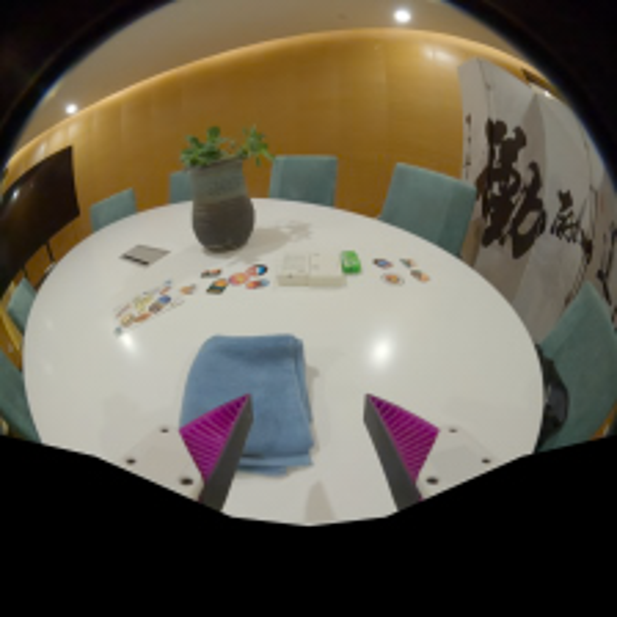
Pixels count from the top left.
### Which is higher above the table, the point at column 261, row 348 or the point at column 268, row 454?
point at column 261, row 348

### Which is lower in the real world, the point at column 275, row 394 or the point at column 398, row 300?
point at column 398, row 300

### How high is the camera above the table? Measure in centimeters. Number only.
31.7

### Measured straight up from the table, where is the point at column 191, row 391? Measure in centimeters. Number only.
5.4

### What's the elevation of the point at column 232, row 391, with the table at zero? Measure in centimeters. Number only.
3.2

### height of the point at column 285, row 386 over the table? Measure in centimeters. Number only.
2.9

